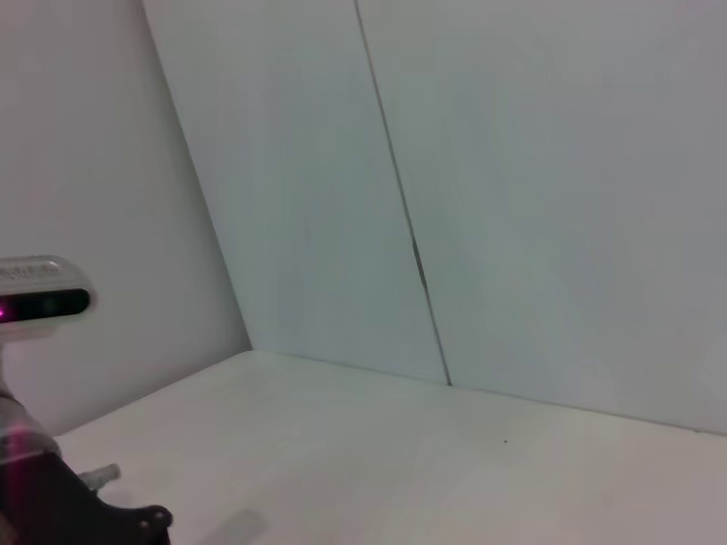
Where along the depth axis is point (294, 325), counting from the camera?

Maybe 92.2 centimeters.

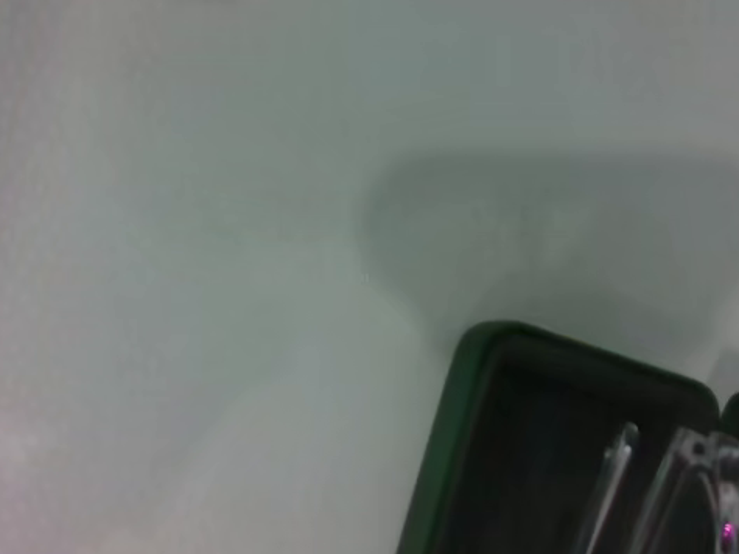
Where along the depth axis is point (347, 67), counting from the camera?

Maybe 23.0 centimeters.

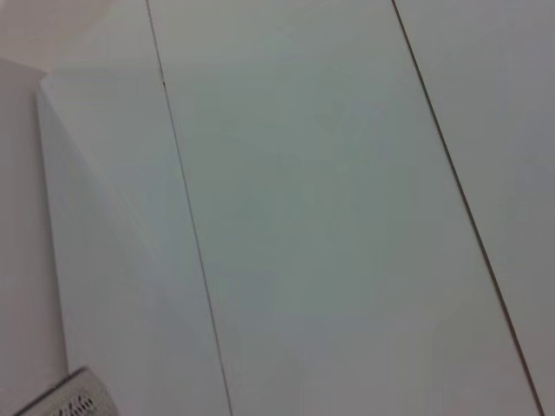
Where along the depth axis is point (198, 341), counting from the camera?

Maybe 79.6 centimeters.

